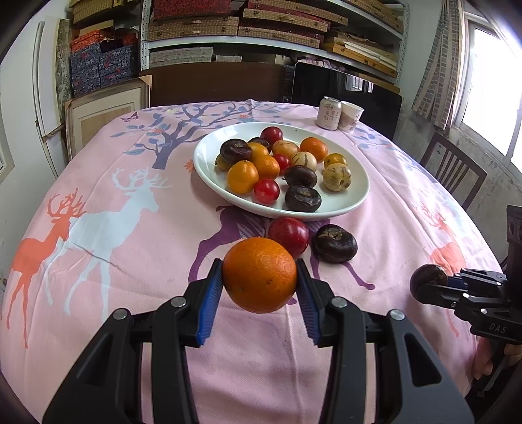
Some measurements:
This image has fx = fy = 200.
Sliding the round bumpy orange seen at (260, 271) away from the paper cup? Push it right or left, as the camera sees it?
left

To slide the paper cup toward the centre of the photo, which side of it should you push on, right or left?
right

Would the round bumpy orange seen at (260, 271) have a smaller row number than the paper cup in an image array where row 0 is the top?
no

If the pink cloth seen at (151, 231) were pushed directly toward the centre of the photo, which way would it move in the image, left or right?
right

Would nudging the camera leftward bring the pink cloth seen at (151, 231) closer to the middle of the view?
yes

